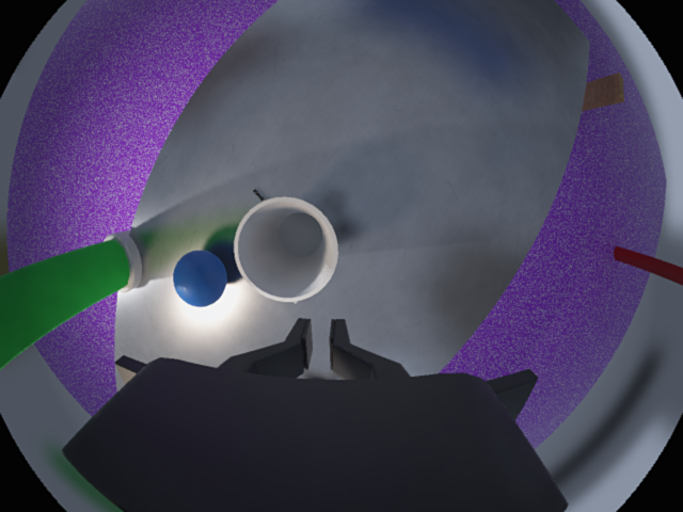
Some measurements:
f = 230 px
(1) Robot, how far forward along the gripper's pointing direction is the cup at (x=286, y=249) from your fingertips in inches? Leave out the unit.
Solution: 6.0
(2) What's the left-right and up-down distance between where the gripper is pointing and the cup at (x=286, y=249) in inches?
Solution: left 2.1 and up 0.4
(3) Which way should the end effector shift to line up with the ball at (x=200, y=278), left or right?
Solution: left
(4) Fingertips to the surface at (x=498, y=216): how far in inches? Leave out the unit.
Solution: 10.8
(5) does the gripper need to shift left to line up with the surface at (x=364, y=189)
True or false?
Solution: False.
